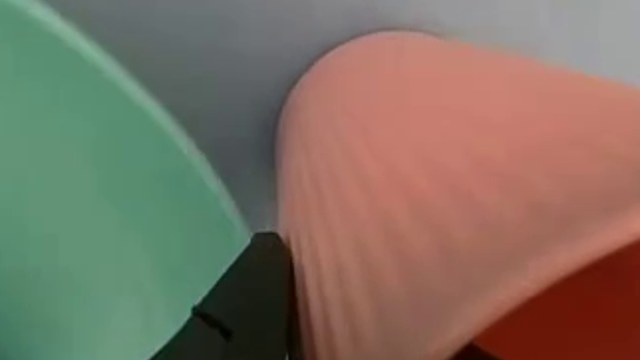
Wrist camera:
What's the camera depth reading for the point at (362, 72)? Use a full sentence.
Relative to the camera, the point at (362, 72) sits at a depth of 5.1 inches.
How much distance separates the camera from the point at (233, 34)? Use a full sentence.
In this image, the depth of the point at (233, 34) is roughly 5.6 inches.
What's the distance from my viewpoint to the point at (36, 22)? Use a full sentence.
The point at (36, 22) appears at a camera distance of 5.0 inches.
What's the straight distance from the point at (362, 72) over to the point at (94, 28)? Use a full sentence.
Going straight from the point at (362, 72) to the point at (94, 28) covers 2.3 inches.
